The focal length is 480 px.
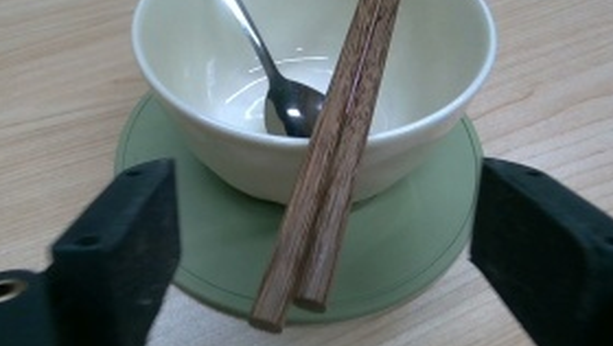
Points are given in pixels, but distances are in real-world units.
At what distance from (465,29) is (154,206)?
134 millimetres

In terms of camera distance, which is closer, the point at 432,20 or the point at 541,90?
the point at 432,20

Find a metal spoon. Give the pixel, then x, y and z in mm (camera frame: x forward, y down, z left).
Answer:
[244, 22], at (187, -60, 25)

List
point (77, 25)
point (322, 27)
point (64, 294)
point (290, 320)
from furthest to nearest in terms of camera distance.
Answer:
point (77, 25), point (322, 27), point (290, 320), point (64, 294)

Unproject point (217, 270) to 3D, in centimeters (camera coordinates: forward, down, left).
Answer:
(17.4, 3.6, 3.3)

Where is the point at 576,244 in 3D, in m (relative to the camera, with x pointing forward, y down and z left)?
(0.071, 0.010, -0.039)

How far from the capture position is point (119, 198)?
80 millimetres

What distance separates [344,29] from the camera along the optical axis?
21.6 cm

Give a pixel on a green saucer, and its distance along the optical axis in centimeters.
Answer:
(408, 239), 18.4 centimeters

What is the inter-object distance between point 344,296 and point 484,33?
0.101m

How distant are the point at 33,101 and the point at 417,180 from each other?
7.36 inches

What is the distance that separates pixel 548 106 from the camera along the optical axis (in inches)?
9.35

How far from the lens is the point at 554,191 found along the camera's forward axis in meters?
0.084

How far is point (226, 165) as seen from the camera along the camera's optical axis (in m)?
0.150

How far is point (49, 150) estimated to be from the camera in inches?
8.25

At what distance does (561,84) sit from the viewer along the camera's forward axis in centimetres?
24.7

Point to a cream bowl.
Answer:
(309, 42)

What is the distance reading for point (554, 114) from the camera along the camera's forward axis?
0.768 feet

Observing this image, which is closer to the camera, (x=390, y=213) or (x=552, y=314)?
(x=552, y=314)

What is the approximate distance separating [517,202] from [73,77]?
227 mm
